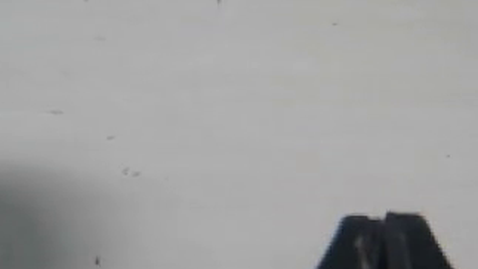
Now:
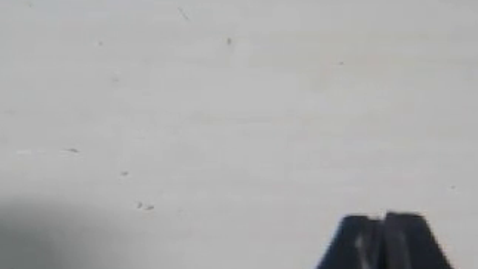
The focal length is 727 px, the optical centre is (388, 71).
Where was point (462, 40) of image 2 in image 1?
[459, 3]
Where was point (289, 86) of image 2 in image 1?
[280, 49]
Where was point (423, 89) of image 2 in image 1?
[419, 54]
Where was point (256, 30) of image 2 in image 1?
out of view
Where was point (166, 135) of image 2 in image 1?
[152, 99]
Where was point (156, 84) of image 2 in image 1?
[142, 45]
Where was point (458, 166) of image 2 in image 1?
[452, 135]
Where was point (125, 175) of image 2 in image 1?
[109, 140]
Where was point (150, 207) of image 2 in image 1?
[135, 175]
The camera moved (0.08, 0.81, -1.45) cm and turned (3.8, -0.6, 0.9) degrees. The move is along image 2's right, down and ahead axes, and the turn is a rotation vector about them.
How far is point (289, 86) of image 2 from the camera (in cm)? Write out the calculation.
Match in image 1: (280, 49)
Lens distortion: small
Without the rotation = (280, 49) rotated by (-3.8, 0.6, -0.9) degrees = (288, 99)
Disparity in y = 99 − 86 = 13 px
Pixels from centre = 99 − 71 = 28 px
Depth = (focal length × move down − pixels from centre × move ahead) / disparity = (727 × 0.81 − 28 × (-1.45)) / 13 = (588.87 − (-40.6)) / 13 = 629.47 / 13 = 48.4 cm
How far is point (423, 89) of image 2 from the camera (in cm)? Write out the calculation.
Match in image 1: (419, 54)
Lens distortion: small
Without the rotation = (419, 54) rotated by (-3.8, 0.6, -0.9) degrees = (427, 102)
Disparity in y = 102 − 89 = 13 px
Pixels from centre = 102 − 71 = 31 px
Depth = (focal length × move down − pixels from centre × move ahead) / disparity = (727 × 0.81 − 31 × (-1.45)) / 13 = (588.87 − (-44.95)) / 13 = 633.82 / 13 = 48.8 cm
